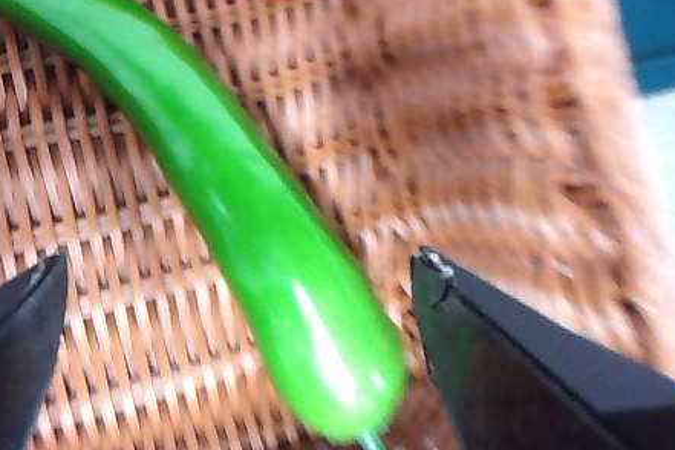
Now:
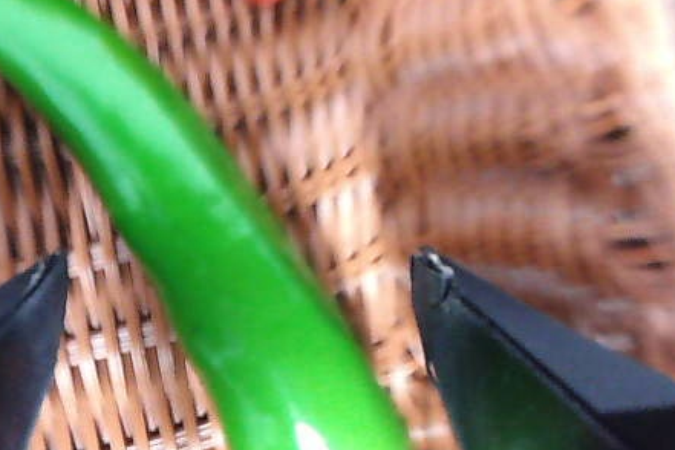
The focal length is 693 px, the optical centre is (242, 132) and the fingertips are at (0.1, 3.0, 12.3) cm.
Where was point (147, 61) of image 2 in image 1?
[191, 46]
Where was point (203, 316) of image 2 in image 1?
[243, 254]
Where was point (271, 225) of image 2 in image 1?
[295, 181]
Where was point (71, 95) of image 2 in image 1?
[133, 74]
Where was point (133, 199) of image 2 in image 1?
[186, 159]
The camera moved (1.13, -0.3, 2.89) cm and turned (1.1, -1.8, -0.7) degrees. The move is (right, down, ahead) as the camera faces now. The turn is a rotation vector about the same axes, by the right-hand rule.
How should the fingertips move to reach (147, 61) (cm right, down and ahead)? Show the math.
Match in image 1: (191, 46)
Lens distortion: small
Without the rotation = (191, 46) rotated by (-1.1, 1.8, 0.7) degrees = (214, 59)
Disparity in x = 214 - 147 = 67 px
Pixels from centre = 214 - 242 = -28 px
Depth = (focal length × move right - pixels from centre × move ahead) / disparity = (693 × 1.13 - (-28) × 2.89) / 67 = (783.09 - (-80.92)) / 67 = 864.01 / 67 = 12.9 cm
Right of the camera = (x - centre x) × depth / focal length = (147 - 242) × 12.9 / 693 = -1.8 cm
Down from the camera = (y - centre y) × depth / focal length = (61 - 132) × 12.9 / 693 = -1.3 cm
From the fingertips = (right, down, depth) - fingertips = (-1.8, -1.3, 12.9) - (0.1, 3.0, 12.3) = (-1.9, -4.3, 0.6) cm
Would closing now pinch that exact spot? no
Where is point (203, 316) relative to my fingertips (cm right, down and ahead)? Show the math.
Match in image 1: (243, 254)
Lens distortion: small
Without the rotation = (243, 254) rotated by (-1.1, 1.8, 0.7) degrees = (263, 268)
Disparity in x = 263 - 203 = 60 px
Pixels from centre = 263 - 242 = 21 px
Depth = (focal length × move right - pixels from centre × move ahead) / disparity = (693 × 1.13 - 21 × 2.89) / 60 = (783.09 - 60.69) / 60 = 722.4 / 60 = 12.0 cm
Right of the camera = (x - centre x) × depth / focal length = (203 - 242) × 12.0 / 693 = -0.7 cm
Down from the camera = (y - centre y) × depth / focal length = (316 - 132) × 12.0 / 693 = 3.2 cm
From the fingertips = (right, down, depth) - fingertips = (-0.7, 3.2, 12.0) - (0.1, 3.0, 12.3) = (-0.8, 0.2, -0.3) cm
Would closing now pinch that exact spot? yes
